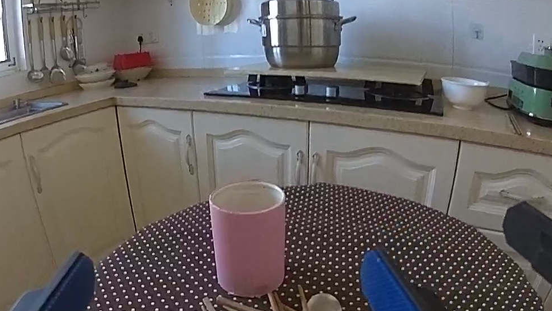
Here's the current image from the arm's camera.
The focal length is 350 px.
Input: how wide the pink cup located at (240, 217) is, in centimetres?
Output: 7.5 centimetres.
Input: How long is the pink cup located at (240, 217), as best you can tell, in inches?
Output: 5.1 inches.
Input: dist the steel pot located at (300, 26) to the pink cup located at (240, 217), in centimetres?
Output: 87.5 centimetres.
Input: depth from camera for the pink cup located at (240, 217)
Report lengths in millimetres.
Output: 333 millimetres.
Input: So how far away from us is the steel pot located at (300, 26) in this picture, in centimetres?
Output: 103.1 centimetres.
